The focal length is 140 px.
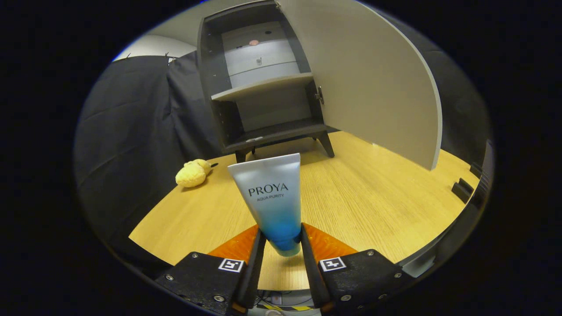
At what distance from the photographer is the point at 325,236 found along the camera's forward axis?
109 mm

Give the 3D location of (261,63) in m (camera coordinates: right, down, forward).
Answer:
(-0.123, -0.573, 0.559)

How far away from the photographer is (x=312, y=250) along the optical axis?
8.7 centimetres

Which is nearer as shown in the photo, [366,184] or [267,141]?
[366,184]

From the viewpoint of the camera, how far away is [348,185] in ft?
1.042

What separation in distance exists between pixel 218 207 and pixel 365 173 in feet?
1.362

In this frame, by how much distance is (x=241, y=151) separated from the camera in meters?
0.485

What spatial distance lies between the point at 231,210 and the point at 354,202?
283 millimetres

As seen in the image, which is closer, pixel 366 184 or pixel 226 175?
pixel 366 184

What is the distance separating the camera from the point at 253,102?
0.620 m

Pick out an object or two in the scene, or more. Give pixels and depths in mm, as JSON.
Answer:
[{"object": "yellow plush toy", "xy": [192, 173], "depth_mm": 465}, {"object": "wooden table", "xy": [373, 197], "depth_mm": 247}, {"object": "cosmetic tube", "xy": [273, 197], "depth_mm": 102}, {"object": "small dark cabinet", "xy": [263, 87], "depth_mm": 432}]

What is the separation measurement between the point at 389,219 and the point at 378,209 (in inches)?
1.54

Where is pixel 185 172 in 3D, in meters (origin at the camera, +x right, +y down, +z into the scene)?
(-0.398, 0.058, 0.457)

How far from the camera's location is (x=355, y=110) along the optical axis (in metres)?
0.246

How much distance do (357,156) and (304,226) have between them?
1.331 feet

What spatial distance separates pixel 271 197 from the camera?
0.102m

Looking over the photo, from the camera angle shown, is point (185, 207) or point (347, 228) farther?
point (185, 207)

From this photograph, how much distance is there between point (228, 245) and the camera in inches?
3.60
